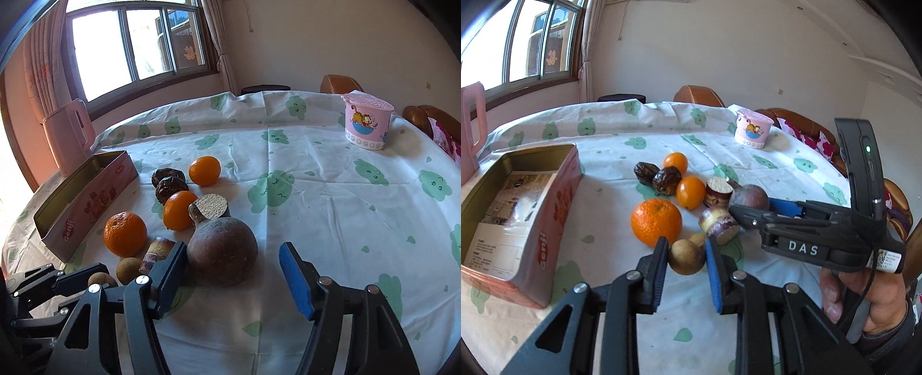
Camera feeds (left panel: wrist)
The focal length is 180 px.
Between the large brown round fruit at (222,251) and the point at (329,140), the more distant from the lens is the point at (329,140).
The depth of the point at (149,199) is 212 mm.
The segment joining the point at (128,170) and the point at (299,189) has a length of 255 mm.
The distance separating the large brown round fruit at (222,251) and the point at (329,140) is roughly 277 mm.
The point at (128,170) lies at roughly 251 mm from the camera.
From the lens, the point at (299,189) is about 182 mm away.
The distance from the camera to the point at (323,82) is 1197 mm.
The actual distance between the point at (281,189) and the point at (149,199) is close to 162 mm.
